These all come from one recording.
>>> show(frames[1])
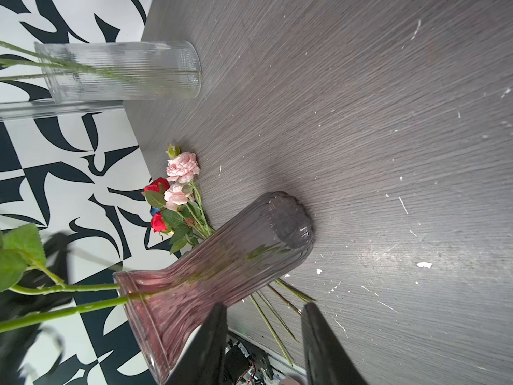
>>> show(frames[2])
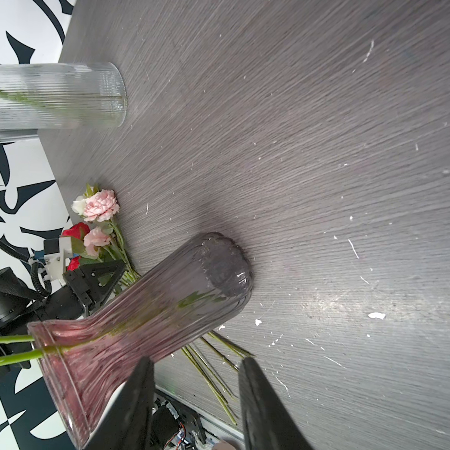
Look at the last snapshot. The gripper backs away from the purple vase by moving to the right.
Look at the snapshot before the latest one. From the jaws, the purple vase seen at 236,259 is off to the left as seen in the photo.
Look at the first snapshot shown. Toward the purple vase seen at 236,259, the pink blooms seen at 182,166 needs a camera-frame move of 0.138m to the right, 0.104m down and 0.224m back.
